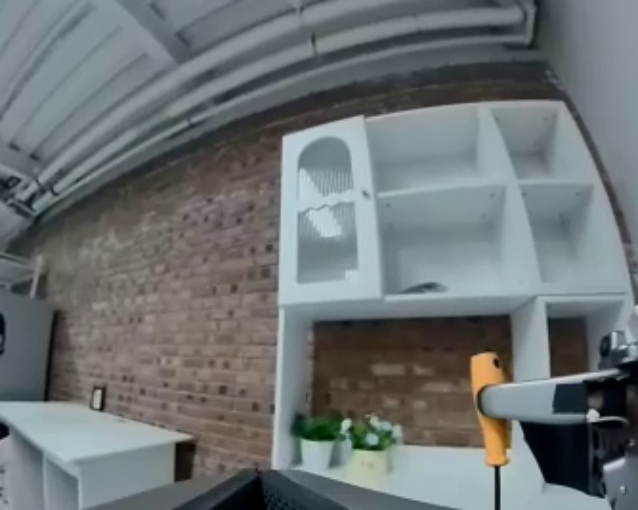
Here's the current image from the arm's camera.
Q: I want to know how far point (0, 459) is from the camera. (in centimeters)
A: Around 62.2 centimeters.
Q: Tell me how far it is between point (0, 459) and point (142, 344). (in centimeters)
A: About 100.4 centimeters apart.
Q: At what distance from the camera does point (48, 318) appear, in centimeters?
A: 157.7 centimeters, roughly.
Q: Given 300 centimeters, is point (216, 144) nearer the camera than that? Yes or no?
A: Yes
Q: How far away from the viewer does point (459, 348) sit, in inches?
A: I'd estimate 37.7 inches.
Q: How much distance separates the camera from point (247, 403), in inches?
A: Its depth is about 42.0 inches.
